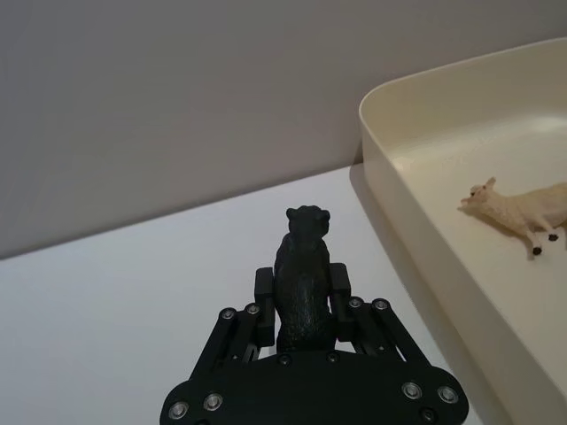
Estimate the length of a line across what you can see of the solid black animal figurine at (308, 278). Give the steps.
True size ≈ 2.5 cm
Edges: (274, 280), (331, 277)
Apparent size = sqrt((331 - 274)^2 + (280 - 277)^2) = 57 px
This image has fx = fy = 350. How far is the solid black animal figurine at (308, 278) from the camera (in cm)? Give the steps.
Depth = focal length * true size / apparent size = 350 * 2.5 / 57 = 15.4 cm
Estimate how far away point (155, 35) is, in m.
0.228
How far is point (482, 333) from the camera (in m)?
0.190
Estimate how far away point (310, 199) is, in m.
0.333
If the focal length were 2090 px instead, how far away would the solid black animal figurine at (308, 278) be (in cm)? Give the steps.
Depth = focal length * true size / apparent size = 2090 * 2.5 / 57 = 91.7 cm
